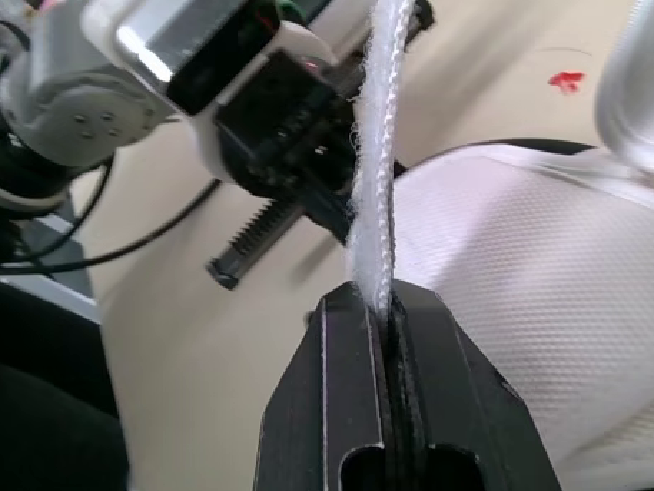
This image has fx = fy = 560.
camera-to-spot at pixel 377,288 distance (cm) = 8
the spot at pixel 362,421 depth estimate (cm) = 6
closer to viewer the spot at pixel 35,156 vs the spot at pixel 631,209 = spot at pixel 631,209
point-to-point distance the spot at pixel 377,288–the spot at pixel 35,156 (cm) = 24
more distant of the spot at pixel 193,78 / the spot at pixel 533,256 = spot at pixel 193,78
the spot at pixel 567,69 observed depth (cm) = 23
